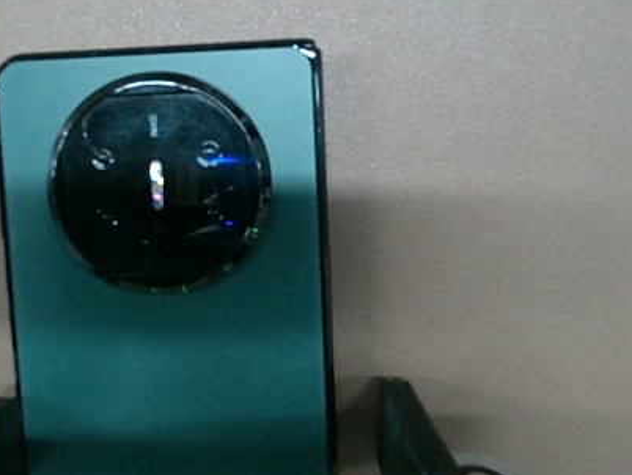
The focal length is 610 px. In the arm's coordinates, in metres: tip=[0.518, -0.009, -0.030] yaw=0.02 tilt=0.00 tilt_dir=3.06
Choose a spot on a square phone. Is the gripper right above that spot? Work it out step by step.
Square phone: pixel (161, 172)
Going straight down, the gripper lands at: (199, 394)
Gap right in the image ≈ -0.004 m
Gap up in the image ≈ 0.064 m
Image right, in the arm's axes = (cos(yaw), sin(yaw)) = (cos(0.02), sin(0.02)) = (1.000, 0.020)
Image up, in the arm's axes = (-sin(yaw), cos(yaw)) = (-0.020, 1.000)
Move = gap right * image right + gap up * image up = -0.004 * (1.000, 0.020) + 0.064 * (-0.020, 1.000) = (-0.005, 0.064) m
Goal = tip + move = (0.518, -0.009) + (-0.005, 0.064) = (0.513, 0.055) m
Length of the move = sqrt((-0.005)^2 + 0.064^2) = 0.064 m
Lined up (within 0.02 m)? 0.064 >= 0.02, so no
